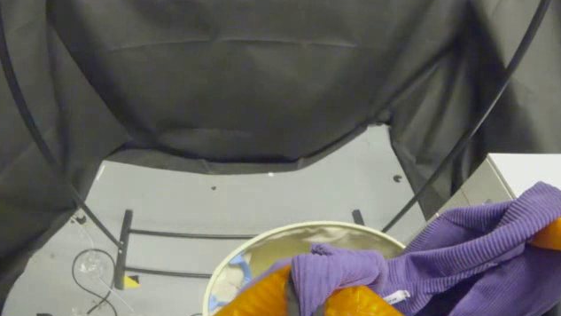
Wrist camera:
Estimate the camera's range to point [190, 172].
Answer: approx. 41.4in
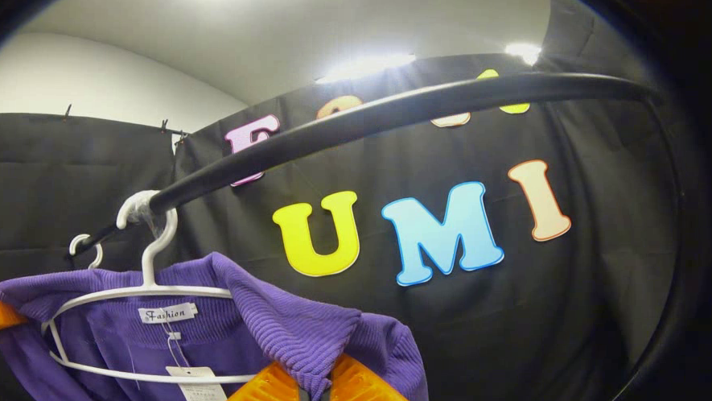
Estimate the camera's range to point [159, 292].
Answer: approx. 5.5in
